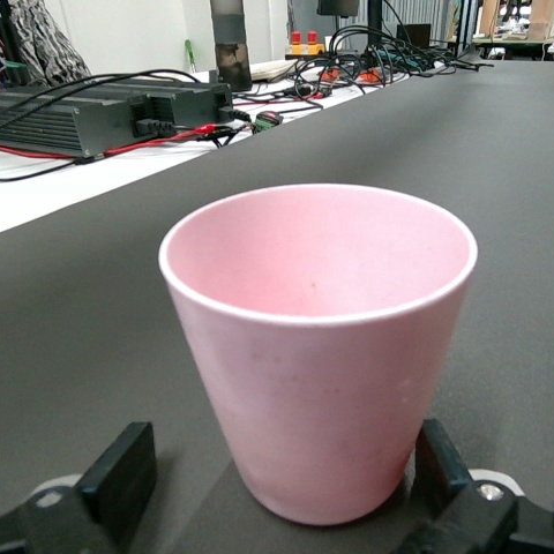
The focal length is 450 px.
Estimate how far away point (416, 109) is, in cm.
74.4
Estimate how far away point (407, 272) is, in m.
0.13
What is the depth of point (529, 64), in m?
1.42
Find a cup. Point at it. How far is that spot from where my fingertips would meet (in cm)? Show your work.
Where the fingertips would meet: pixel (287, 451), depth ~ 16.4 cm
Cup: pixel (317, 346), depth ~ 8.2 cm
Forward = object depth - fingertip depth = 8.2 - 16.4 = -8.2 cm
Right of the fingertips ~ 1.1 cm
Down from the fingertips ~ -5.0 cm
Total distance = sqrt(forward**2 + right**2 + down**2) = sqrt((-8.2)**2 + 1.1**2 + (-5.0)**2) = 9.7 cm
